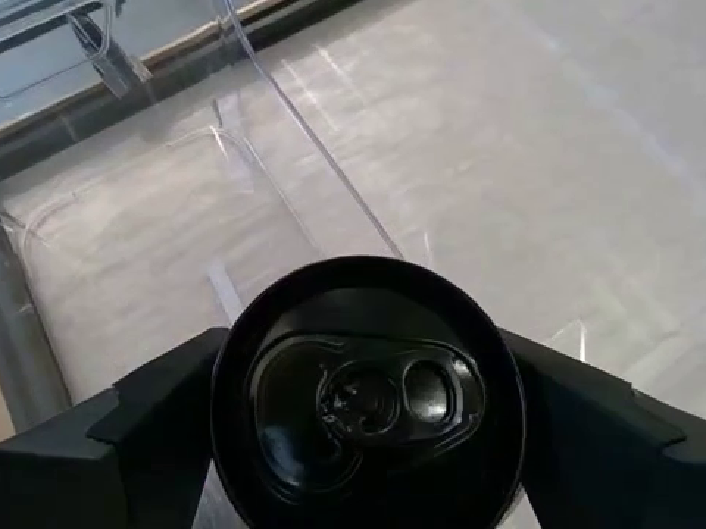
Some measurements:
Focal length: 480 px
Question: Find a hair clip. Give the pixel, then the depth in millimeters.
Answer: hair clip not found

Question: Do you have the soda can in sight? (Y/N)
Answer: Y

